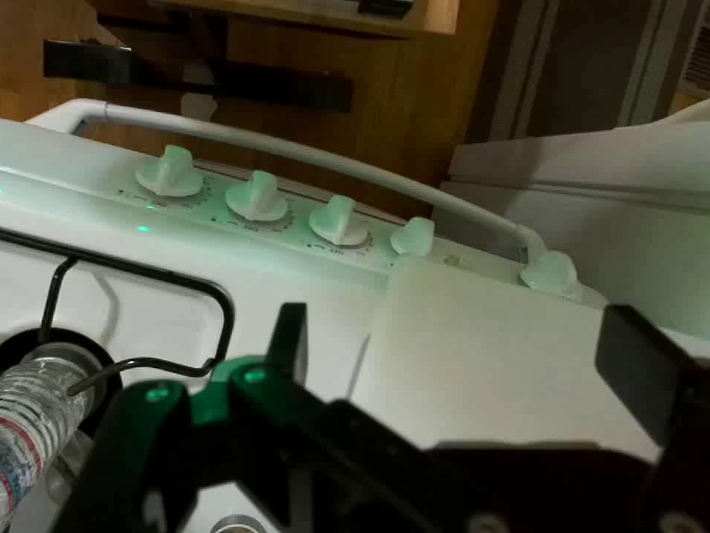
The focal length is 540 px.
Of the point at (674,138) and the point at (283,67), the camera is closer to the point at (674,138).
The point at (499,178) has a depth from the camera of 87.8 centimeters.
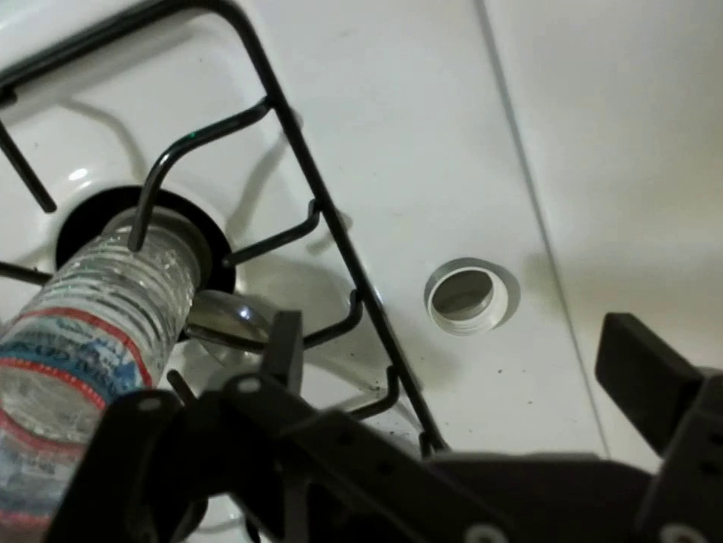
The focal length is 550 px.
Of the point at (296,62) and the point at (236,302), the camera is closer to the point at (296,62).
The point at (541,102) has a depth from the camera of 27.3 centimeters.
